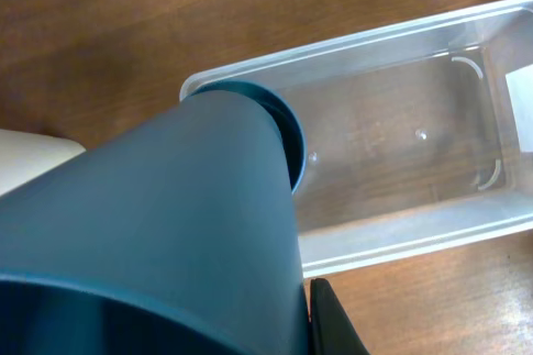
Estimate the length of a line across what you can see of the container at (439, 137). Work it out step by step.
Actual size ≈ 18.7 cm
Opposite edges: (367, 31), (417, 254)
Size in the image = √((417 − 367)² + (254 − 31)²) = 229 px
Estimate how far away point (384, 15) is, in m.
0.383
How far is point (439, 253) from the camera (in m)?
0.395
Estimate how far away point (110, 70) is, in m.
0.394
